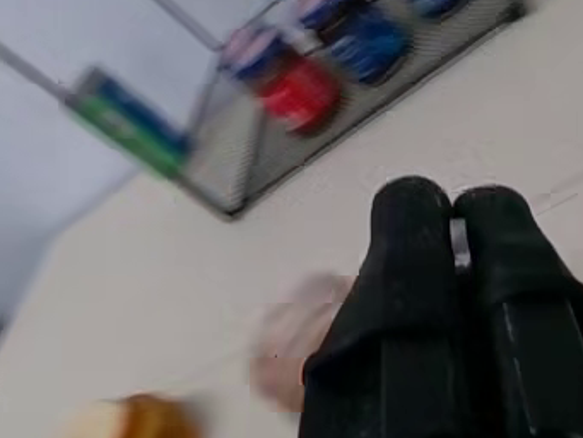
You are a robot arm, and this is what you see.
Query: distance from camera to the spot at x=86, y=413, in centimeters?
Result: 44.8 centimeters.
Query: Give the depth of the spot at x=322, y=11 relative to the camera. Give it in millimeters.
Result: 477 millimeters.
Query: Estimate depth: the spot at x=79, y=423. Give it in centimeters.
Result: 44.2 centimeters.
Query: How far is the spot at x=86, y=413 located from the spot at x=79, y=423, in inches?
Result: 0.3 inches.
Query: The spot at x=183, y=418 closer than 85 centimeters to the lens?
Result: Yep.
